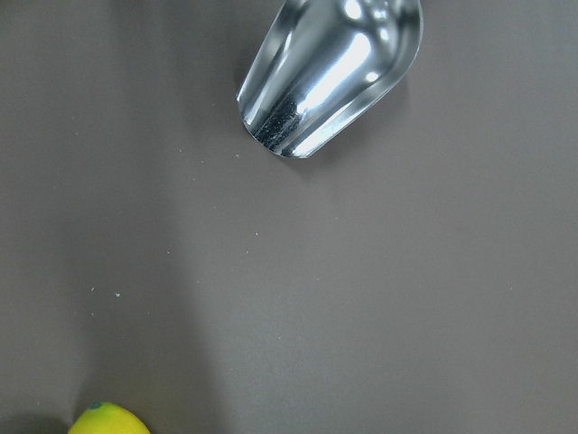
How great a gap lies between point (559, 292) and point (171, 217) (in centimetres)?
33.3

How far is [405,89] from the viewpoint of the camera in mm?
336

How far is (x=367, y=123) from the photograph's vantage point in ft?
1.10

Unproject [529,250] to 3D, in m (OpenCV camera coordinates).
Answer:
(0.203, 0.029, 0.353)

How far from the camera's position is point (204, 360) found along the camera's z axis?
1.112 feet

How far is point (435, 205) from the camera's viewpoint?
344 mm

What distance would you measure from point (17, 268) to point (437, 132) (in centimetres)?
34.9

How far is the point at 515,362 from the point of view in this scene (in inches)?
14.15

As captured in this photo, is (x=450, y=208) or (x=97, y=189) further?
(x=450, y=208)

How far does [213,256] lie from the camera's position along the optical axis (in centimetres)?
33.3

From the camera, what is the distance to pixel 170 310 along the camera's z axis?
334 millimetres

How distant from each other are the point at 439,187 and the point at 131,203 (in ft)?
0.81

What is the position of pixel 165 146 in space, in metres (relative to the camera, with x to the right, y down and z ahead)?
(-0.097, -0.054, 0.324)

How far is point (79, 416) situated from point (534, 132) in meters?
0.44

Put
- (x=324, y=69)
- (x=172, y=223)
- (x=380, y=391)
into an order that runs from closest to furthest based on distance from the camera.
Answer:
(x=324, y=69), (x=172, y=223), (x=380, y=391)

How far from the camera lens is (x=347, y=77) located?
31.0cm

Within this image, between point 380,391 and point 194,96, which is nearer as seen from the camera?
point 194,96

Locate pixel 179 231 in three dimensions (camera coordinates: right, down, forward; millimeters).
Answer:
(-88, 13, 330)

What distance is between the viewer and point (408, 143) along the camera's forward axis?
1.112 feet

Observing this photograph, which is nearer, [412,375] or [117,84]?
[117,84]

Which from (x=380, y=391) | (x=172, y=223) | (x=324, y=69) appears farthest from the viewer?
(x=380, y=391)

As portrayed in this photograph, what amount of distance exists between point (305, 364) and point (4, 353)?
238 mm

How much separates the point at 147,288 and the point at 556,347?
35.1 centimetres
